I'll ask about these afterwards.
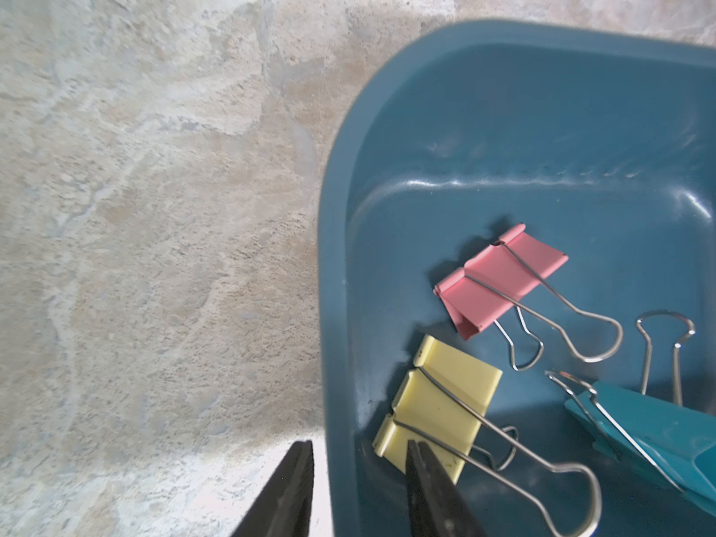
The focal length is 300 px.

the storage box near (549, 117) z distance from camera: 105 millimetres.
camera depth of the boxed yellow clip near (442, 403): 114 millimetres.
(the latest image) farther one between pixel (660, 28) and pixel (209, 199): Pixel (660, 28).
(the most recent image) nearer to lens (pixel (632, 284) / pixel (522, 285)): Pixel (522, 285).
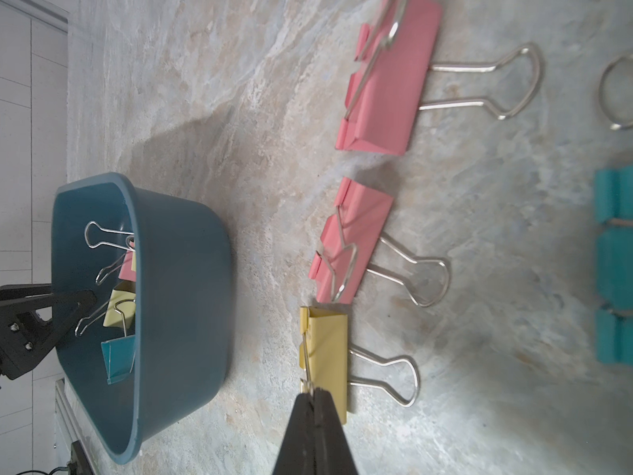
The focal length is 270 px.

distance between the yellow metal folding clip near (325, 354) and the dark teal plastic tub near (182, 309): 86 millimetres.
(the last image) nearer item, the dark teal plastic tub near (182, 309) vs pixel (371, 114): Pixel (371, 114).
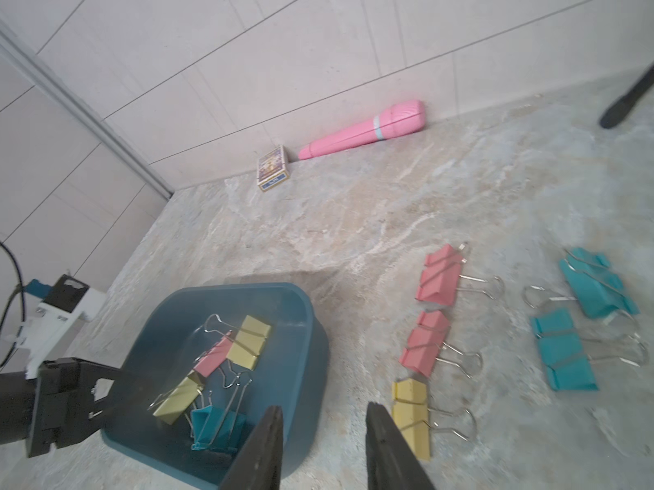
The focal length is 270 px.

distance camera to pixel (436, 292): 247 millimetres.
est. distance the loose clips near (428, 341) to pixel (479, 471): 85 millimetres.
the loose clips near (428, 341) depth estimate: 227 millimetres.
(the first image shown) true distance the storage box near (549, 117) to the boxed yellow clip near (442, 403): 106 millimetres.
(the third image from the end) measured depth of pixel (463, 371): 115 millimetres.
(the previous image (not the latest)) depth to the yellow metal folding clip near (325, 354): 123 millimetres.
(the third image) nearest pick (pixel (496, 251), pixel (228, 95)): Pixel (496, 251).
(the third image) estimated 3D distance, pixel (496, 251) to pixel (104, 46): 706 millimetres.
